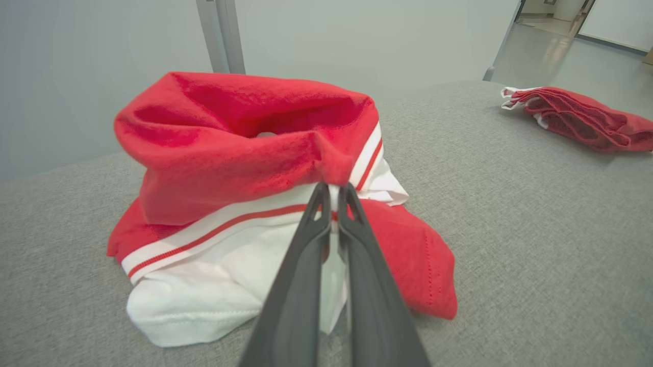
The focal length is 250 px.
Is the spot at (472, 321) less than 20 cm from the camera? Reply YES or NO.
YES
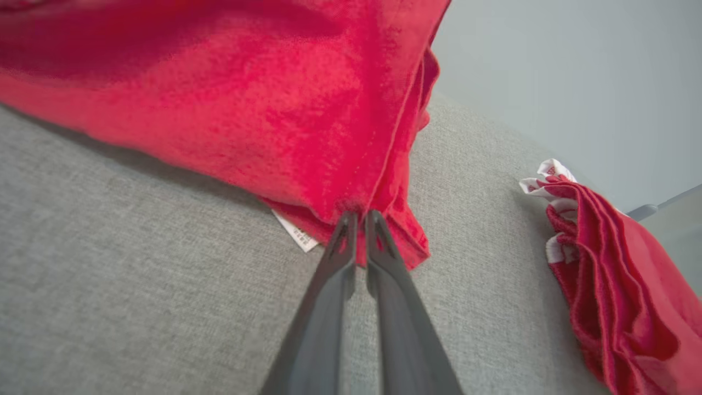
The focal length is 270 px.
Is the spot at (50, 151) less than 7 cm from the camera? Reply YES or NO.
NO
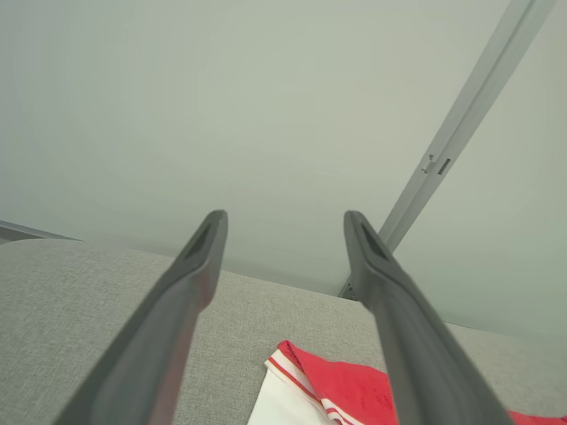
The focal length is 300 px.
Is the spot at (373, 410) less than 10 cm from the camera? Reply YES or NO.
NO
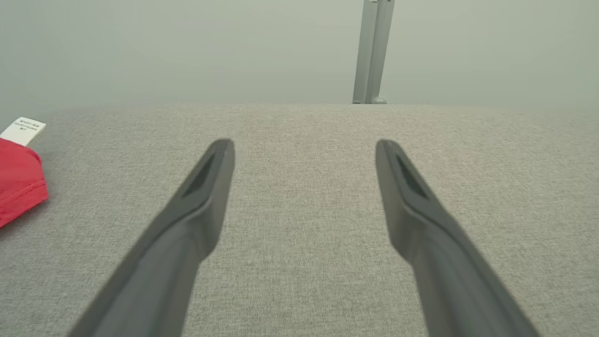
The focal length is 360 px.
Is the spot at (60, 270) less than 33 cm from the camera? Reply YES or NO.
YES
